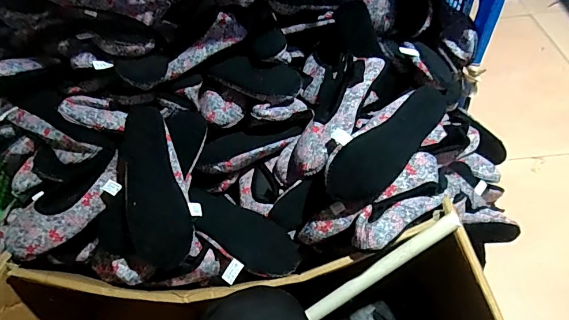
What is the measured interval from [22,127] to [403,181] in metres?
0.678

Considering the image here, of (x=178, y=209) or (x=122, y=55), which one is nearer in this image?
(x=178, y=209)

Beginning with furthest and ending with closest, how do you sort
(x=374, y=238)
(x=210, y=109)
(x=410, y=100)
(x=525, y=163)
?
1. (x=525, y=163)
2. (x=210, y=109)
3. (x=410, y=100)
4. (x=374, y=238)

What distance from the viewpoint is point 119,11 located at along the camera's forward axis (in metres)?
0.763

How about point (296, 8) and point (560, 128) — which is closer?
point (296, 8)

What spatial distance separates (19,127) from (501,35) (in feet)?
4.946

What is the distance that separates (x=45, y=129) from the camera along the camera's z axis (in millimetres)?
693

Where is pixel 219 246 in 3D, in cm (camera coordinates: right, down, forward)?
(-10.6, 14.0, 63.5)

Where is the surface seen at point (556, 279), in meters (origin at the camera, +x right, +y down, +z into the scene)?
(0.574, 0.251, 0.829)

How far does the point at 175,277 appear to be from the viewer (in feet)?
2.092

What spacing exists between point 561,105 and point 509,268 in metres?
0.617

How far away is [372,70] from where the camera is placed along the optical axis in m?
0.714

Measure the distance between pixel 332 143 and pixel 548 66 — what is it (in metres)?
1.047

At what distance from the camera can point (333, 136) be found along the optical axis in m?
0.646

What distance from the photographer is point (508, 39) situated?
140.2 cm

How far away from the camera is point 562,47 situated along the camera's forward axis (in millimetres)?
1324

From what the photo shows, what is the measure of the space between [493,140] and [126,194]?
0.805 metres

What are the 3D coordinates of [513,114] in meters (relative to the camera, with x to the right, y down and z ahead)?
(0.693, -0.139, 1.190)

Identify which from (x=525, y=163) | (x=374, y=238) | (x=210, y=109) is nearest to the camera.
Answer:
(x=374, y=238)

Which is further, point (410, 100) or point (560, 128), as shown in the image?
point (560, 128)

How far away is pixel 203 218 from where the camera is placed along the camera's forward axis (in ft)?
2.136

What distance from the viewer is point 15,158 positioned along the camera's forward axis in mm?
710

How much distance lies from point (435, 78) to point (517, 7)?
108.5cm
